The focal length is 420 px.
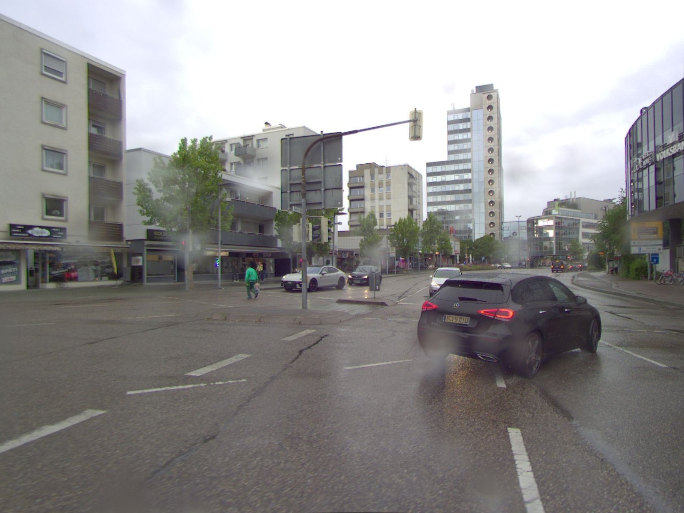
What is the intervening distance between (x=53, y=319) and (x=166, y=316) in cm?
240

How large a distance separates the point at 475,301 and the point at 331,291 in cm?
1522

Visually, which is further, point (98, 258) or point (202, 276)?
point (202, 276)

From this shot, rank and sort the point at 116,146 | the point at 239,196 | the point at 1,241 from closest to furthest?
1. the point at 1,241
2. the point at 116,146
3. the point at 239,196

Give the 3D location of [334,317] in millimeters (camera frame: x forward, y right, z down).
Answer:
(11513, -178, 1596)

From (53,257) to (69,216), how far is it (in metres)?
4.84

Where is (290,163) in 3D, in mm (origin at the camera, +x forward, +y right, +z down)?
(14649, -1773, -3063)

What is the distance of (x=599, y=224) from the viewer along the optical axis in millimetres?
47605

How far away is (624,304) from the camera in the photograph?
124 ft

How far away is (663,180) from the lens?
35834mm

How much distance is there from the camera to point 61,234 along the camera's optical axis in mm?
26709

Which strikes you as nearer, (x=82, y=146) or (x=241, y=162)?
(x=82, y=146)

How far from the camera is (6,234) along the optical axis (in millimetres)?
24069

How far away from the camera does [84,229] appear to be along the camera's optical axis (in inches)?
1102

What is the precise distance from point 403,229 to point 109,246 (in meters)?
49.4

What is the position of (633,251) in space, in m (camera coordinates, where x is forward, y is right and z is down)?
(43.10, 30.94, -0.53)

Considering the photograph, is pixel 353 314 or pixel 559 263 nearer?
pixel 353 314

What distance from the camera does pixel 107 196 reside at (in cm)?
3045

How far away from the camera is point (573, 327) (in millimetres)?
6867

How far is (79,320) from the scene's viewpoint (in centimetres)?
1023

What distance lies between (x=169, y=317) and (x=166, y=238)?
73.6 ft

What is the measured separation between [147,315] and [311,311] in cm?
417

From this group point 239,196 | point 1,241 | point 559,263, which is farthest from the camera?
point 559,263
